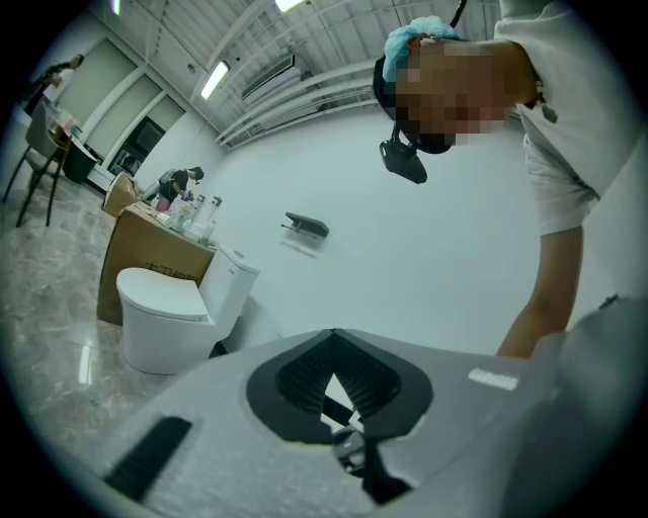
- From this vantage point, how far off is the spot at pixel <210, 136>? In m, please. Answer in JSON.
- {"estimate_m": 2.81}
- Compare the depth of the spot at pixel <371, 234> and the spot at pixel <237, 195>. Which is farther? Answer in JSON.
- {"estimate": "spot at pixel <237, 195>"}
- Tell me: the spot at pixel <463, 278> or the spot at pixel <244, 136>, which is nearer the camera? Answer in JSON.
- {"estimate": "spot at pixel <463, 278>"}
- Depth of the spot at pixel <377, 141> from the viewer? In m, please. Answer in JSON.
- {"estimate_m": 1.02}
